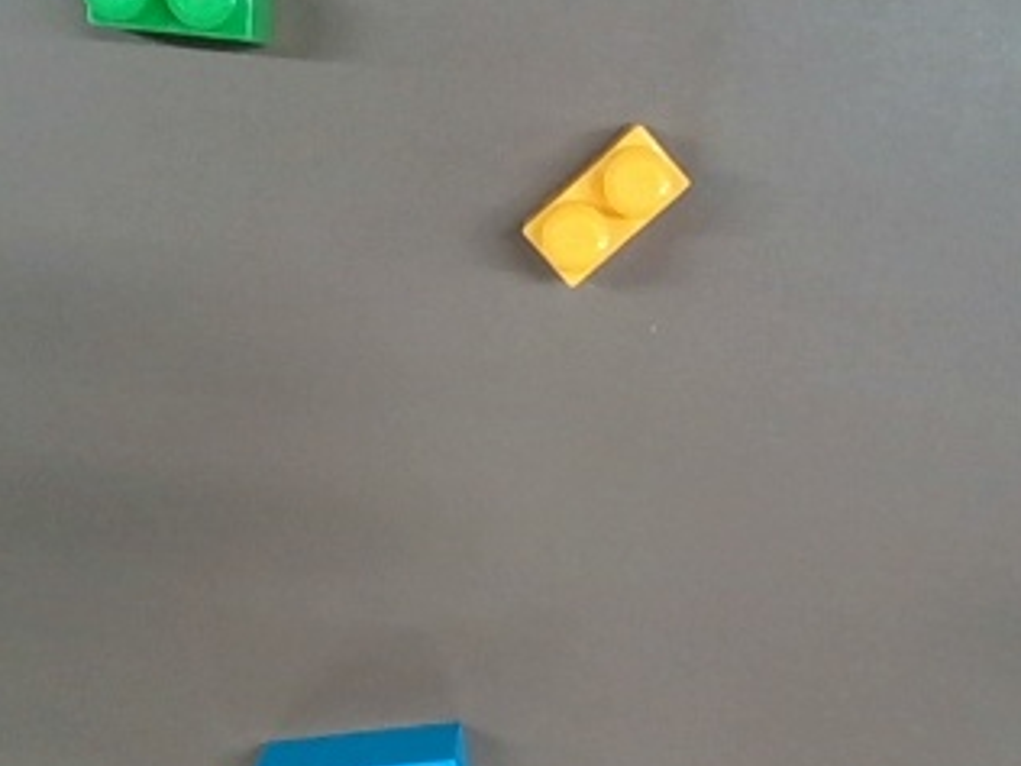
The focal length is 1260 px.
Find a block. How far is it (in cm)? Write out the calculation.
Pixel: (631, 185)
Edges: (547, 258), (665, 152)
Size in the image = sqrt((665 - 547)^2 + (258 - 152)^2) = 159 px
Physical size ≈ 6.2 cm
Depth = focal length * physical size / size in the image = 1260 * 6.2 / 159 = 49.1 cm
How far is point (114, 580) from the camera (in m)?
0.581
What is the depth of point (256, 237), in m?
0.535
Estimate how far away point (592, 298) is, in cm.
54.1
